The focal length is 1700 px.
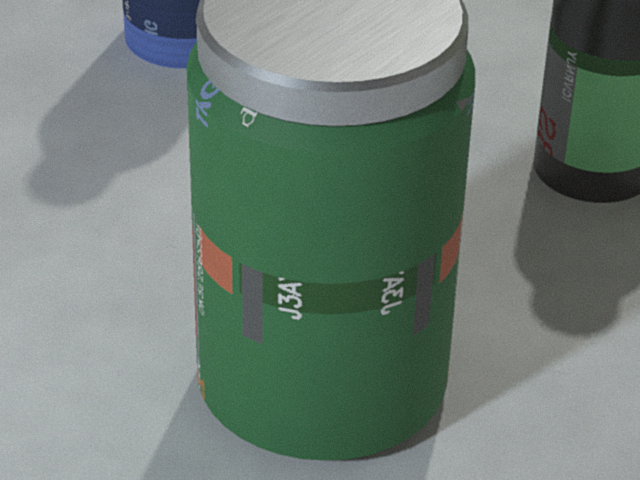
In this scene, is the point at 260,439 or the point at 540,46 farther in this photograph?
the point at 540,46

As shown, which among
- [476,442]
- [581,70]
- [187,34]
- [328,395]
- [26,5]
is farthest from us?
[26,5]

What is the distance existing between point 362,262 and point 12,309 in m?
0.167

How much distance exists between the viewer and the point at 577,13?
0.618 meters

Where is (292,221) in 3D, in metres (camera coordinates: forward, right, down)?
(0.484, -0.008, -0.005)

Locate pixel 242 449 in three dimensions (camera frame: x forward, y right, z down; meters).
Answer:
(0.556, -0.025, 0.068)

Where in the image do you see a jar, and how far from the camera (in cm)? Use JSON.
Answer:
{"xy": [327, 216], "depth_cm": 48.1}

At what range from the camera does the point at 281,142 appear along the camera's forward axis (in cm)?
46.9

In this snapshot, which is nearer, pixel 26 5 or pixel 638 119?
pixel 638 119

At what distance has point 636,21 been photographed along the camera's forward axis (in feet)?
2.008

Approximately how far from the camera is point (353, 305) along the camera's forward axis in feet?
1.652

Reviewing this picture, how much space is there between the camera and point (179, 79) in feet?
2.369

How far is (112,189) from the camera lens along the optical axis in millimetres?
662

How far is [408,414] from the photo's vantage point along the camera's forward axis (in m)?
0.545

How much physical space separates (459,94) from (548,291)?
153 mm

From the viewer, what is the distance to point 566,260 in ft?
2.080

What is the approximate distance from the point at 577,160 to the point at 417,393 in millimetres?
151

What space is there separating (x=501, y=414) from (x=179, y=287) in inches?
5.04
